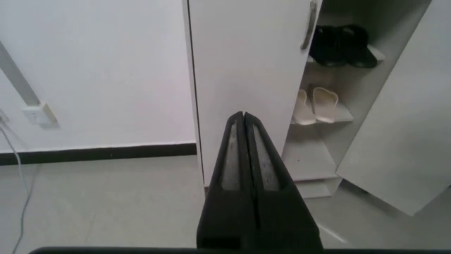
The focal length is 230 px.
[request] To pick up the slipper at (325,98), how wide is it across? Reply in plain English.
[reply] In reality, the slipper at (325,98) is 0.069m wide.
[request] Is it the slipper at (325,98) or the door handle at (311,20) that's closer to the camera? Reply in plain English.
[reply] Between the slipper at (325,98) and the door handle at (311,20), the one closer to the camera is the door handle.
